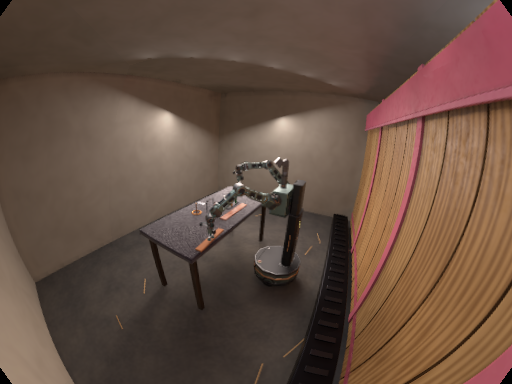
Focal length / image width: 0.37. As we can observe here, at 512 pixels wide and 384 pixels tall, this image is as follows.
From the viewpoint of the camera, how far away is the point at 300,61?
5.923ft

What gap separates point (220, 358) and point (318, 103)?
4.224 meters

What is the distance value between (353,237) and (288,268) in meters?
1.262

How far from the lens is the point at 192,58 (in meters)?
1.799

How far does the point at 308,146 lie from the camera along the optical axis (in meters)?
3.730

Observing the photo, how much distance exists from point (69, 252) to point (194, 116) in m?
3.462

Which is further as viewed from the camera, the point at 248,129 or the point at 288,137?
the point at 248,129

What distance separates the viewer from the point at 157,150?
297.7 centimetres

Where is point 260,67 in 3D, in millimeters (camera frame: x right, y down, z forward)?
(62, -1716, 2185)

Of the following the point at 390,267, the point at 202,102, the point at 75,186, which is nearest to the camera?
the point at 390,267

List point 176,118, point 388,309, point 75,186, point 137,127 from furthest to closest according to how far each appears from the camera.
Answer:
point 176,118, point 137,127, point 75,186, point 388,309

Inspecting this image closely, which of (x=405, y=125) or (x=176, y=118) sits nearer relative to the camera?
(x=405, y=125)

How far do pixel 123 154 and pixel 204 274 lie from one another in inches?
84.90

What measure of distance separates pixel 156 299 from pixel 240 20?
2.730 metres

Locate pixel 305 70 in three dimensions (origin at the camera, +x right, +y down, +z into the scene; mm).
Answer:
(670, -1644, 2102)

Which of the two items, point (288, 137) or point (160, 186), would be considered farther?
point (288, 137)

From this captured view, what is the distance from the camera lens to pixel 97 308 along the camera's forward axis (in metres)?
1.212

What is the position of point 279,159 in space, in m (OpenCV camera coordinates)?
(0.221, -0.306, 1.733)

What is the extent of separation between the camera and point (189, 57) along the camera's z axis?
1.756 m

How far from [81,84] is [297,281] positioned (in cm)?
383.0

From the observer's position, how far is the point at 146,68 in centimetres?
190.1

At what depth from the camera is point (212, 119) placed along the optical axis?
4183mm

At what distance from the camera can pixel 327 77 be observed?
2226 millimetres
